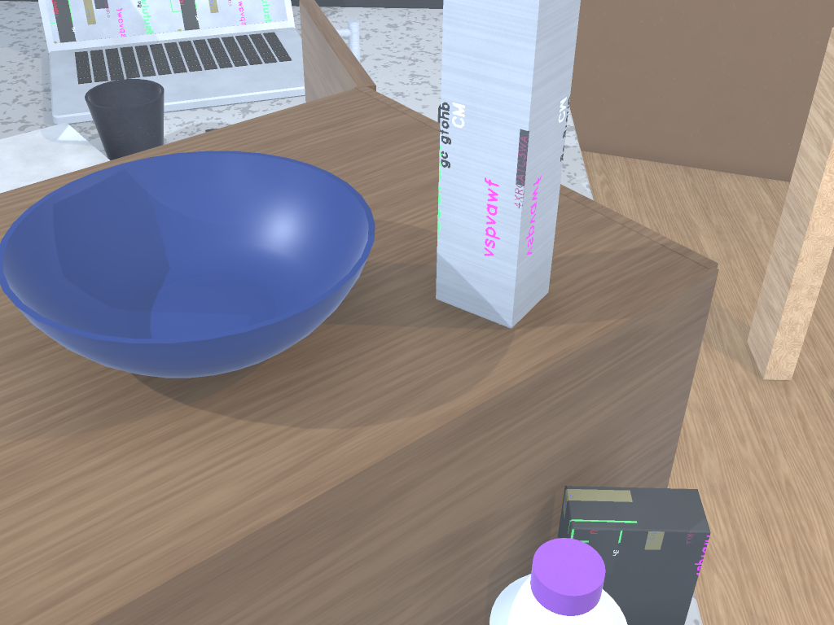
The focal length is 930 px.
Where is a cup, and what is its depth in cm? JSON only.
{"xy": [129, 121], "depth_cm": 92.2}
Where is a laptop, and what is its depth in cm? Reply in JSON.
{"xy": [173, 51], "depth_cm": 121.6}
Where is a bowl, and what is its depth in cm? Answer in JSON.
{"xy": [187, 260], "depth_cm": 48.4}
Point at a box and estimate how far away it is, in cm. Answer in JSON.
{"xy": [642, 546], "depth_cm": 47.1}
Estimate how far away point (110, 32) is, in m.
1.233
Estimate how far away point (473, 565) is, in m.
0.470
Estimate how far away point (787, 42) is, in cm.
271.2
